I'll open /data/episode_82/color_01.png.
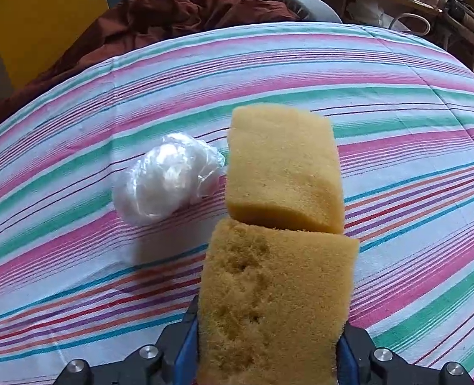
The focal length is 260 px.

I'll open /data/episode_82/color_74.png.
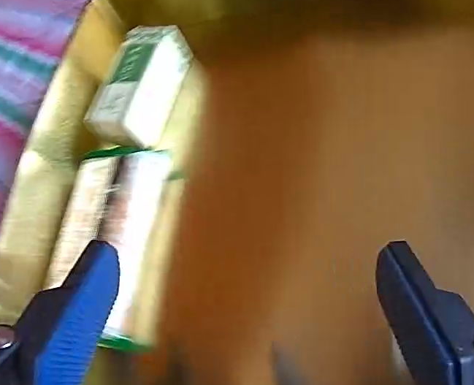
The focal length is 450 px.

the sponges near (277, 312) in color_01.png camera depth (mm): 84
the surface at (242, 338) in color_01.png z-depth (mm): 83
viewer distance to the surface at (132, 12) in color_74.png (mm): 284
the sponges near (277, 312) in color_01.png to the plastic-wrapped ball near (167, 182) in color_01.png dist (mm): 70
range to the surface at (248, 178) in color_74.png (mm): 232
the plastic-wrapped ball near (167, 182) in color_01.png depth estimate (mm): 110
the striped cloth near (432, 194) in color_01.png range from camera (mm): 143
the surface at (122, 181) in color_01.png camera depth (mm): 114
